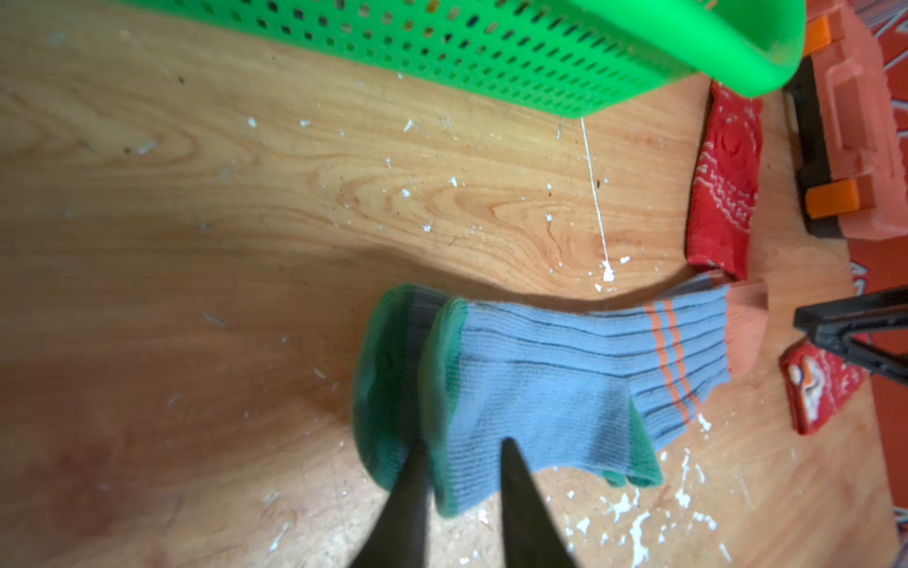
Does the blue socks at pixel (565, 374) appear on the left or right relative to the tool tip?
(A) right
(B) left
(A) right
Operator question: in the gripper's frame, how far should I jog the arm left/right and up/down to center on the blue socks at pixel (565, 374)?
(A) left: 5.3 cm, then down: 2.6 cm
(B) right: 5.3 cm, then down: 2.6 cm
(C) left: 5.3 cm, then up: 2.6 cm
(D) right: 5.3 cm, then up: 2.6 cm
(B) right: 5.3 cm, then down: 2.6 cm
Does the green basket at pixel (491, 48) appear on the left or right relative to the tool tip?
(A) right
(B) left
(A) right
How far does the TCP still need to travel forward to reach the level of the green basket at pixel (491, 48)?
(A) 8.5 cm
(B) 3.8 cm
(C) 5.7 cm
(A) 8.5 cm
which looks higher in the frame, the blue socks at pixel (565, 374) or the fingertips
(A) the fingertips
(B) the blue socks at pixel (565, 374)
(B) the blue socks at pixel (565, 374)
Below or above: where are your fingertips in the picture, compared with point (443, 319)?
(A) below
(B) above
(A) below
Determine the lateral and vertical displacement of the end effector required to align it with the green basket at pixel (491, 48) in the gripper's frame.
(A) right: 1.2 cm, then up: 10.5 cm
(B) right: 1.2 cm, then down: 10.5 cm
(A) right: 1.2 cm, then up: 10.5 cm
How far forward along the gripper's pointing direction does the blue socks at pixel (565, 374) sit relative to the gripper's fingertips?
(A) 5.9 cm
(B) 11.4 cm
(A) 5.9 cm
